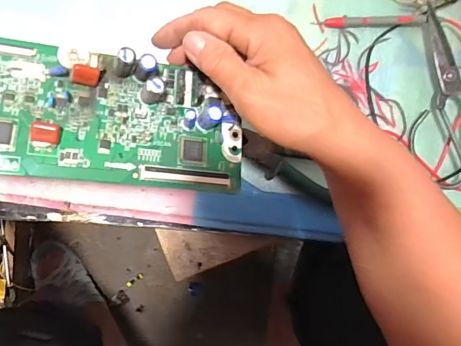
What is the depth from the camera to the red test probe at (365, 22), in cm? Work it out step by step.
Opposite edges: (318, 23), (425, 20)
Real size across the line of sight: about 11.9 cm
Size in pixels = sqrt((425 - 318)^2 + (23 - 20)^2) = 107 px
Focal length: about 400 px
Depth = focal length * real size / size in pixels = 400 * 11.9 / 107 = 44.5 cm
